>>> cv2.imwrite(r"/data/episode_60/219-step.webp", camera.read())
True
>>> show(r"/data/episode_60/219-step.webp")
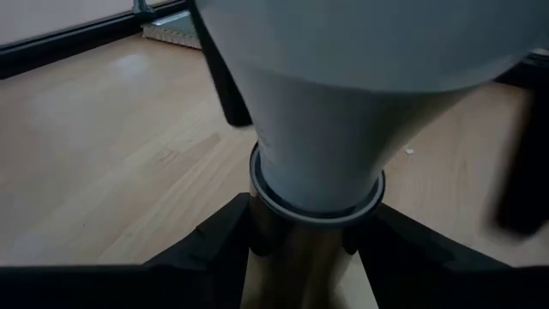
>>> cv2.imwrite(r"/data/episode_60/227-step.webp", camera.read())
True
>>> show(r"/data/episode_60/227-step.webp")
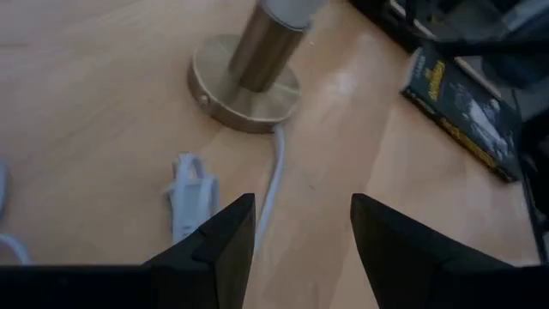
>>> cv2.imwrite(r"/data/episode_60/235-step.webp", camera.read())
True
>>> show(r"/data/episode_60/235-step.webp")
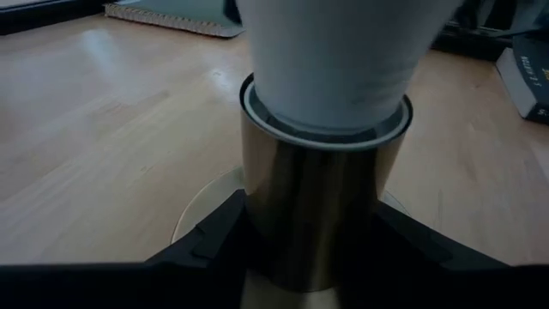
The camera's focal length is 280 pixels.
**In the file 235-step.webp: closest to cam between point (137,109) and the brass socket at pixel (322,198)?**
The brass socket at pixel (322,198)

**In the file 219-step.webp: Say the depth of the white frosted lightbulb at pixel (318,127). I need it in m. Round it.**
Around 0.05 metres

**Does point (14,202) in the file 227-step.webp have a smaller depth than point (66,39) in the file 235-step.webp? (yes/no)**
Yes

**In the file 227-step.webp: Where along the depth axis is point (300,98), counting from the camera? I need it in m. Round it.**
Around 0.27 metres

